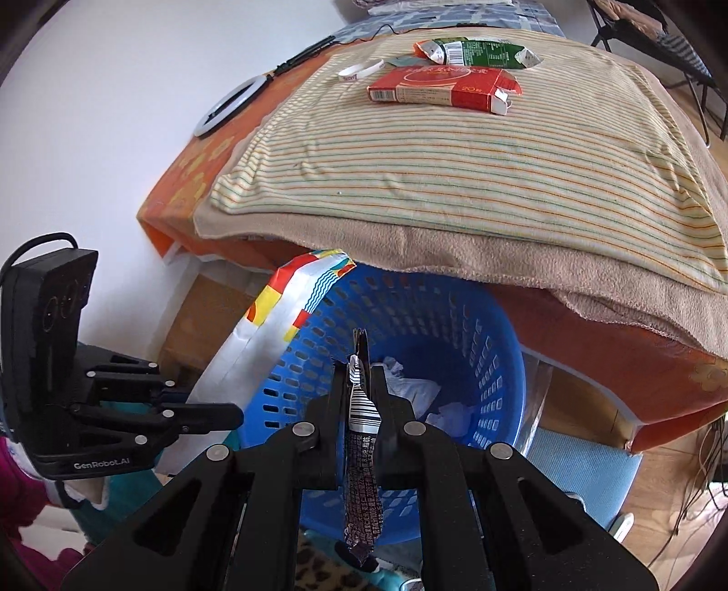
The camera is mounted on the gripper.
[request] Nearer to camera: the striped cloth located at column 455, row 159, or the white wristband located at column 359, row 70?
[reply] striped cloth
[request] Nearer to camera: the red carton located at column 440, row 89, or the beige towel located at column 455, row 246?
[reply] beige towel
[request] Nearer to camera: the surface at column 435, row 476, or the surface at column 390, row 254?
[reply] surface at column 435, row 476
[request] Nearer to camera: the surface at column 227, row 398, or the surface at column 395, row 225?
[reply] surface at column 227, row 398
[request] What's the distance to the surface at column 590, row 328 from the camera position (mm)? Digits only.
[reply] 153
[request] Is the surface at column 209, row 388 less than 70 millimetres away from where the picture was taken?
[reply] no
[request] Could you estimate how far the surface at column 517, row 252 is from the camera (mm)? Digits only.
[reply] 141
